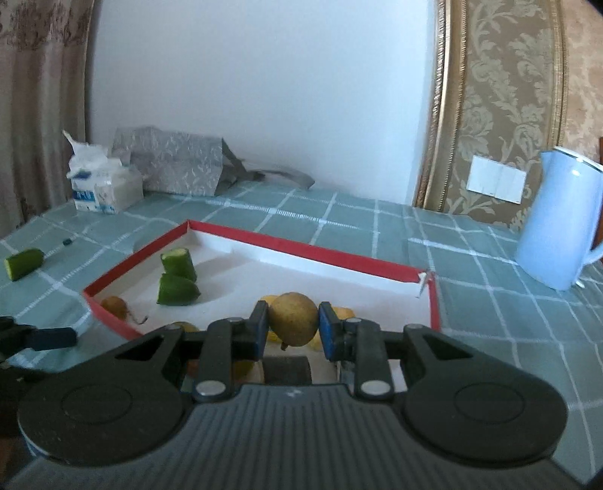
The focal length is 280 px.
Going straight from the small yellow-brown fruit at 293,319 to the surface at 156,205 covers 46.5 centimeters.
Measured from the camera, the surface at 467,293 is 31.5 centimeters away.
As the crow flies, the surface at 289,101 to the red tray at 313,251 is 54.6 centimeters.
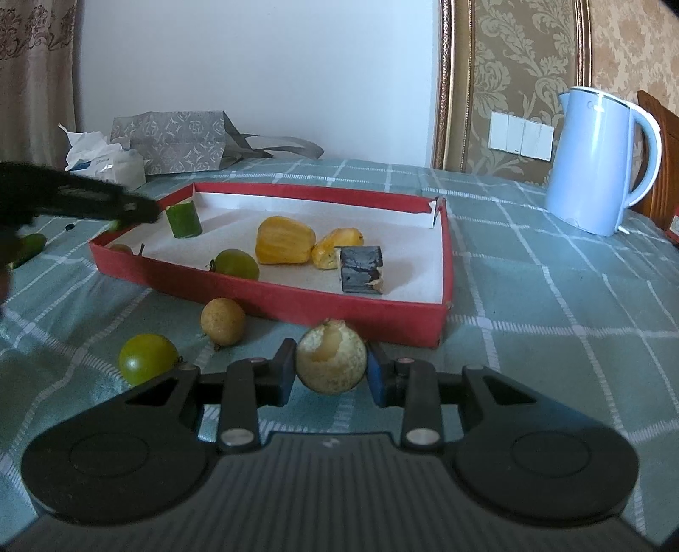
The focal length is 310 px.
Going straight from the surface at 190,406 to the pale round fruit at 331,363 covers 5.7 centimeters.
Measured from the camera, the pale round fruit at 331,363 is 11.4 centimeters away.
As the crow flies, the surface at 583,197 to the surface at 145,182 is 77.6 centimeters.
